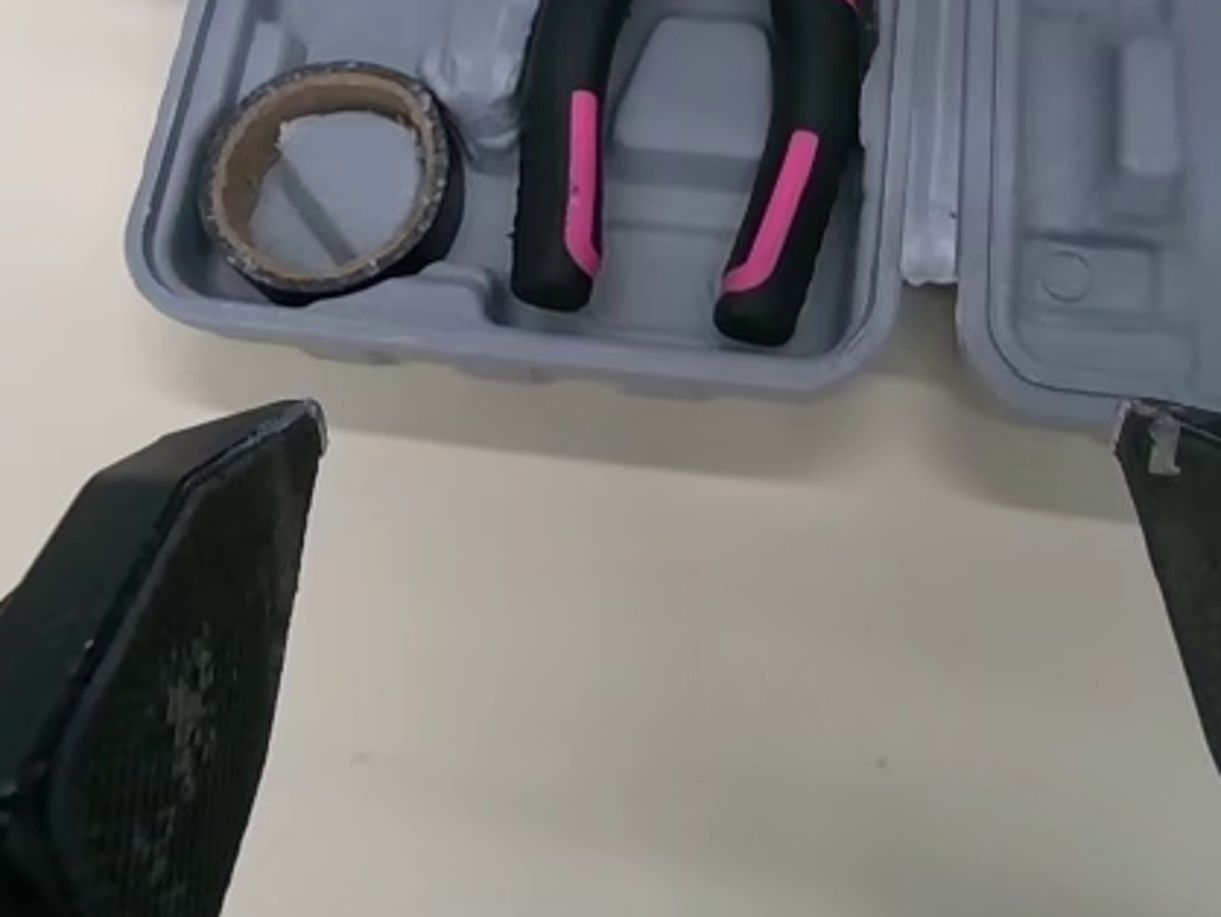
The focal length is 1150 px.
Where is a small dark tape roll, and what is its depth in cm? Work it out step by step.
Location: (337, 89)
Edge pixels: (201, 219), (458, 138)
Size in the image = √((458 - 201)² + (219 - 138)²) = 269 px
Actual size ≈ 4.4 cm
Depth = focal length · actual size / size in the image = 1150 · 4.4 / 269 = 18.8 cm
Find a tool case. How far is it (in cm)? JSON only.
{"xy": [1140, 39], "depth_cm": 18.5}
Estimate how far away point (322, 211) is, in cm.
19.2
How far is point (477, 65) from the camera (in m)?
0.193
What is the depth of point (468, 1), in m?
0.197
